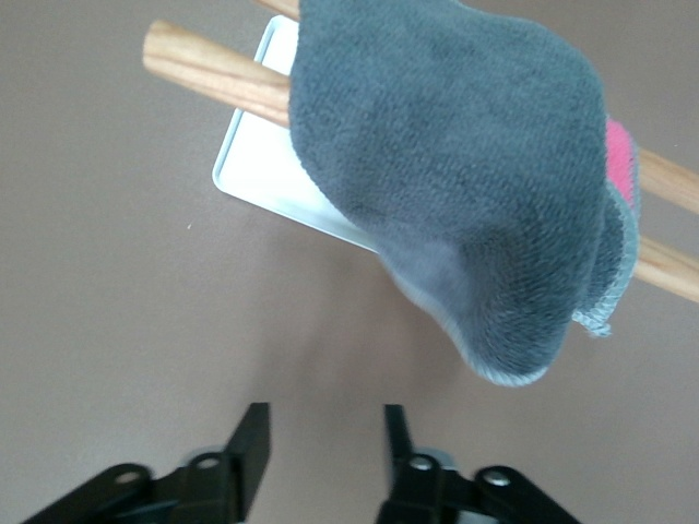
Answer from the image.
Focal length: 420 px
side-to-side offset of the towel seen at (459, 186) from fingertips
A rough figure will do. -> 3 centimeters right
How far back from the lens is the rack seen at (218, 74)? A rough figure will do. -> 11 centimeters
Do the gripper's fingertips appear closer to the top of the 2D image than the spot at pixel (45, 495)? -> yes
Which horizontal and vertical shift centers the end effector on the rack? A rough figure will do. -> 3 centimeters left and 12 centimeters up
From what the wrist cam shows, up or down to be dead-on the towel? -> up
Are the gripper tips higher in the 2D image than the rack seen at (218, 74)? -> no
